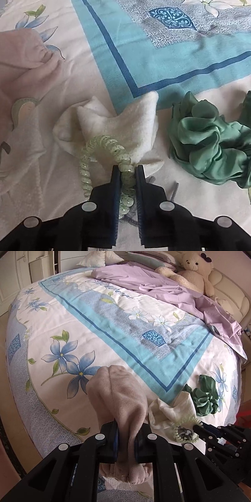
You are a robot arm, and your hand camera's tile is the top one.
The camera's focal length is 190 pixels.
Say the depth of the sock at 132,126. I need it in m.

Somewhere near 0.143 meters.

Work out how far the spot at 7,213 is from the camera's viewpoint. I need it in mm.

It's about 155 millimeters away.

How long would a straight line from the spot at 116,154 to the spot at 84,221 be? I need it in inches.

The distance is about 2.3 inches.

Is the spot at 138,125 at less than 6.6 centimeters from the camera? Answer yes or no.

no

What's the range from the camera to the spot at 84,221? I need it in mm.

Close to 69 millimeters.

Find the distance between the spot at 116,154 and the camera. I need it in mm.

That's 122 millimeters.

